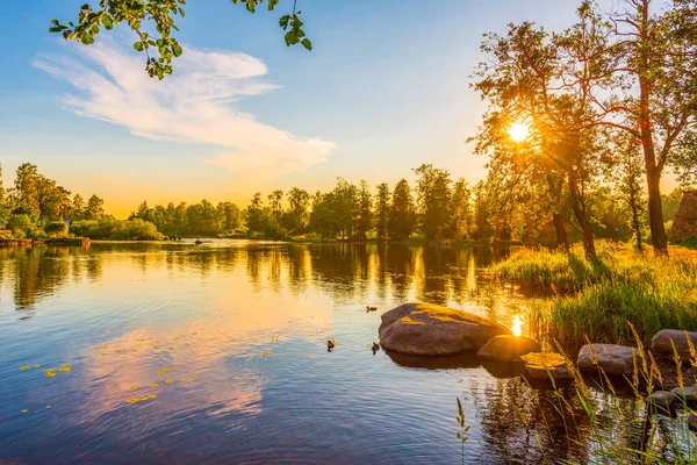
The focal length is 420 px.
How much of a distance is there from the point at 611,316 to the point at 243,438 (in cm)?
1211

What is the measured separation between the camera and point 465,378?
11414 mm

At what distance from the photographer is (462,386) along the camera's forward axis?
10.8 meters

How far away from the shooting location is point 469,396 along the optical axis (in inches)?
395

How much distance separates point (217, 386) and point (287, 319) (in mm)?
8277

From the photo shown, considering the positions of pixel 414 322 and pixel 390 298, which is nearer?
pixel 414 322

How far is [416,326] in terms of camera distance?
47.1 feet

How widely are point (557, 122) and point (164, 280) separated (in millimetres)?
28388

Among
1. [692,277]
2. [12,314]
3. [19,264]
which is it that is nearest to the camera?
[692,277]

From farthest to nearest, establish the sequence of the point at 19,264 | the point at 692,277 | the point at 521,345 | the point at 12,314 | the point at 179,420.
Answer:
the point at 19,264, the point at 12,314, the point at 692,277, the point at 521,345, the point at 179,420

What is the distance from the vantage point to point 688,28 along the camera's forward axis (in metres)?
13.2

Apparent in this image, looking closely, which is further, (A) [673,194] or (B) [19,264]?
(B) [19,264]

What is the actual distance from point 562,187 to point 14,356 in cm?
3427

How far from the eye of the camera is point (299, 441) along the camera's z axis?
796 centimetres

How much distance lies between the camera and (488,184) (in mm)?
28172

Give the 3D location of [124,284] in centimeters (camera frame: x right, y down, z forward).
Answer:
(-1559, 360, 2905)

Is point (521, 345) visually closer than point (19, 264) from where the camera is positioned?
Yes

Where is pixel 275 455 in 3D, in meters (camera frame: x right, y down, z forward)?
(-1.30, 3.97, 7.43)

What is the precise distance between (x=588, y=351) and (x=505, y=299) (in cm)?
1220

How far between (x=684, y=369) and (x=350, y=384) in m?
8.92

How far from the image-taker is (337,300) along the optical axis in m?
23.9

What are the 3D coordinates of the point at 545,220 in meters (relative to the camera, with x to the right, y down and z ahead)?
(13.57, -0.84, 28.72)

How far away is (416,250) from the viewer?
76.2 m
